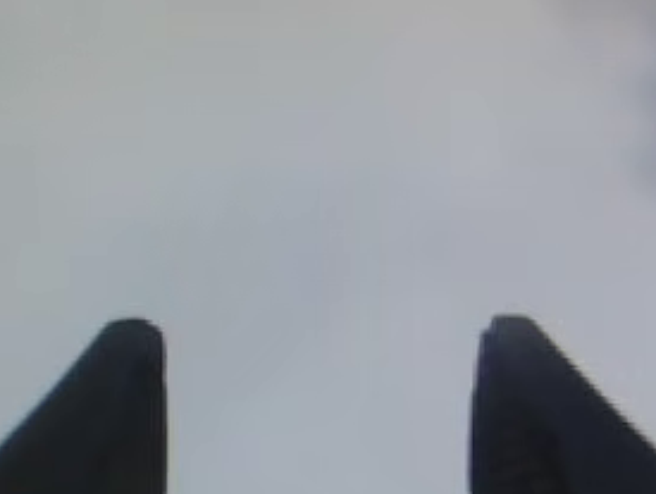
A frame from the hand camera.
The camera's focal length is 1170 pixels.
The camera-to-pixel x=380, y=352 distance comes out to 51.3 centimetres.
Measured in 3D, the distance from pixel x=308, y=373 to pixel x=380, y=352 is 3.3 centimetres.
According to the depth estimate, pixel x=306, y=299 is 51.5 centimetres from the camera.
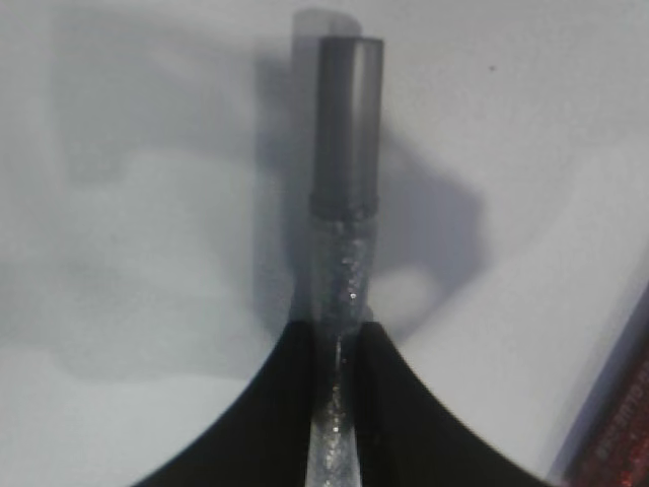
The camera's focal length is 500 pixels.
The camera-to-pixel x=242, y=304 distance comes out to 11.5 centimetres.
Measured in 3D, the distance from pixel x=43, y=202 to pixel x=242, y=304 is 4.6 centimetres.
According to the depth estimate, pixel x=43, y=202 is 10.2 centimetres from the camera.
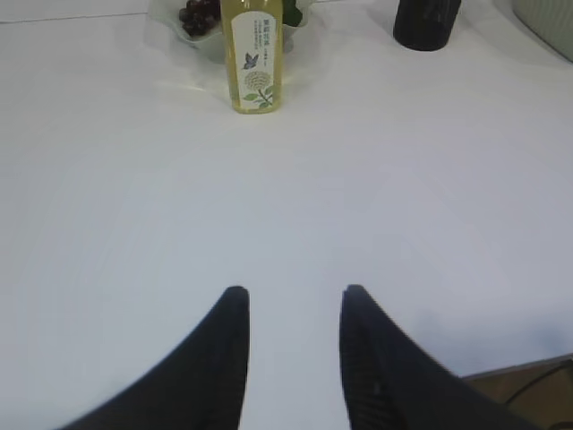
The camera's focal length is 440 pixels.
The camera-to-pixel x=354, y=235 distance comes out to 42.5 centimetres.
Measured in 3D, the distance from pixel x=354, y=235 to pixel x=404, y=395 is 35.8 centimetres.
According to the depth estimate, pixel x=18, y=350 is 35.2 centimetres from the camera.
